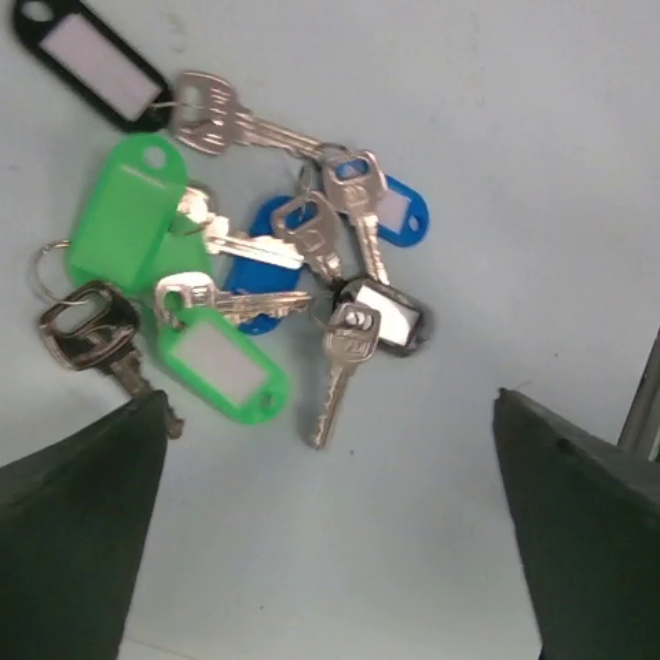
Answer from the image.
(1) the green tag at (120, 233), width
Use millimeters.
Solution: 21mm.
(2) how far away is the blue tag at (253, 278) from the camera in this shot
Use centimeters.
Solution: 18.8cm.
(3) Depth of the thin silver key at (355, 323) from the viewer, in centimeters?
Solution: 19.8cm.
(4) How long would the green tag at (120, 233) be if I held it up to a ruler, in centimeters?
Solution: 4.2cm.
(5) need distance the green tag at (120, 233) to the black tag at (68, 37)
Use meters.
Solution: 0.054m.
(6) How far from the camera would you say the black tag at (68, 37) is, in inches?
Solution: 6.2in.
